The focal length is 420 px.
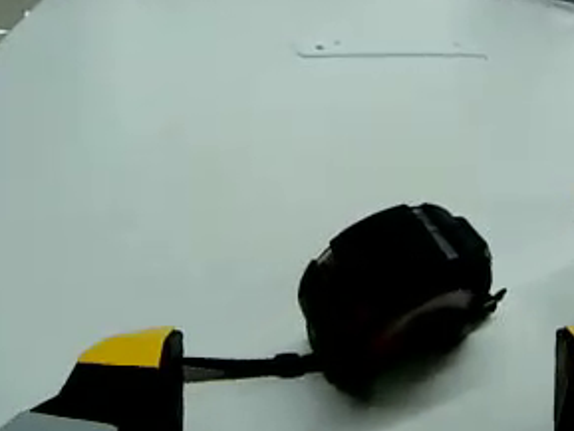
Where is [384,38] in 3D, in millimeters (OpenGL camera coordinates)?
(139, 262, -573)

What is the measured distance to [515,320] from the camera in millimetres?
221

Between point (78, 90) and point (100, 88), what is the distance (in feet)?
0.087

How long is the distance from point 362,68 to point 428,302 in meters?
0.392

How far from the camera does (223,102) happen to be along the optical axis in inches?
15.75

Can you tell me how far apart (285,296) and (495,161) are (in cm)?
23.6

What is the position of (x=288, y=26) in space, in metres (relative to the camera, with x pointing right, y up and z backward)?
(-0.005, 0.275, -0.579)

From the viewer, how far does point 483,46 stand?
593 millimetres

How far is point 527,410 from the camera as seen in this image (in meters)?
0.177

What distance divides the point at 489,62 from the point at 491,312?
46.2 cm

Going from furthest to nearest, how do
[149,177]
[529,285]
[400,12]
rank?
1. [400,12]
2. [149,177]
3. [529,285]

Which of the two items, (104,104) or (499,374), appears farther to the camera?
(104,104)

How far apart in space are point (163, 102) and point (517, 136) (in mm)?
362

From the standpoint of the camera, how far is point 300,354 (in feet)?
0.693

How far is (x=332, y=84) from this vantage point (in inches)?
17.41

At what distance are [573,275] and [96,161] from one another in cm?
37.0

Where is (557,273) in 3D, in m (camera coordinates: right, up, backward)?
(0.181, -0.047, -0.246)

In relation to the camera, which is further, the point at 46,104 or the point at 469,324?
the point at 46,104

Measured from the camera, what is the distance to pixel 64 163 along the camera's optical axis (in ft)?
1.034

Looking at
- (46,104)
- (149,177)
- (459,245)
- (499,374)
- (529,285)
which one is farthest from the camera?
(46,104)

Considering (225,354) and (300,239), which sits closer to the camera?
(225,354)

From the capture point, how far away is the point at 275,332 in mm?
221

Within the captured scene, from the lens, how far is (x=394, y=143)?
0.359 meters
